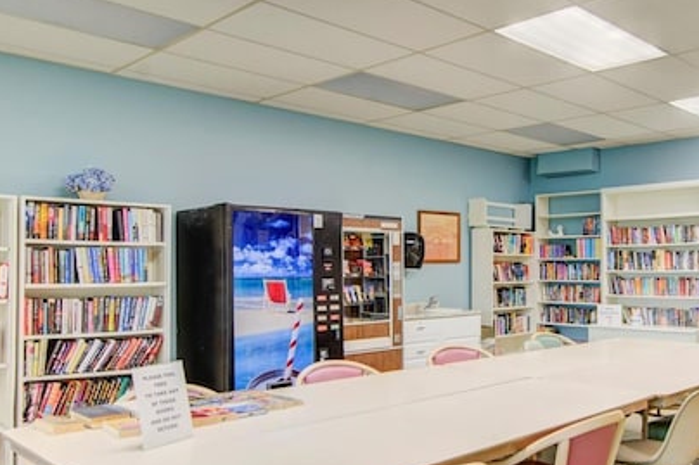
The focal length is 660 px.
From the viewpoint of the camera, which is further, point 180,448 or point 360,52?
point 360,52

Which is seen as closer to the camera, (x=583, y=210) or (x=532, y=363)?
(x=532, y=363)

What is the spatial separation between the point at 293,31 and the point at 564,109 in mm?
2861

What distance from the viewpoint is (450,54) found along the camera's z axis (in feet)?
14.4

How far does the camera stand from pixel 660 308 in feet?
23.7

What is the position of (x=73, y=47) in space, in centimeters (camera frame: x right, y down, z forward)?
(-174, -118, 450)

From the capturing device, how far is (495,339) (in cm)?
751

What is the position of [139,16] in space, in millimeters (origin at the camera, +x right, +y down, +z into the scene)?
(-1163, -1210, 3919)

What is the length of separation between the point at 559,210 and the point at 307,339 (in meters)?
4.45

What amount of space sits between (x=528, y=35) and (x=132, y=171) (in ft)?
9.99

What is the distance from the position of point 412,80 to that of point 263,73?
109 centimetres

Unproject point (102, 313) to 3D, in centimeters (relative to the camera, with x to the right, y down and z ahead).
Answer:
(-167, 56, 478)

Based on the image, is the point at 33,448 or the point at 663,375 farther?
the point at 663,375

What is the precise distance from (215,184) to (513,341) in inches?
162

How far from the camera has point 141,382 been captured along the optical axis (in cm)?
232

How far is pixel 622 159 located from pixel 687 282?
5.45ft

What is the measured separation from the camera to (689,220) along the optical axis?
706cm

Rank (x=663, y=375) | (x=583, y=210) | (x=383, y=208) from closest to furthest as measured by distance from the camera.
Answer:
(x=663, y=375)
(x=383, y=208)
(x=583, y=210)

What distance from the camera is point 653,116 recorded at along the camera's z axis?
6.02 m

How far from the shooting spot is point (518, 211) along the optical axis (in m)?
8.05

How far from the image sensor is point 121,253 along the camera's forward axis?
4873 millimetres

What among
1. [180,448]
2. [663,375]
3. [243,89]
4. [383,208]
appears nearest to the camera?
[180,448]

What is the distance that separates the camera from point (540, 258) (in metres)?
8.22
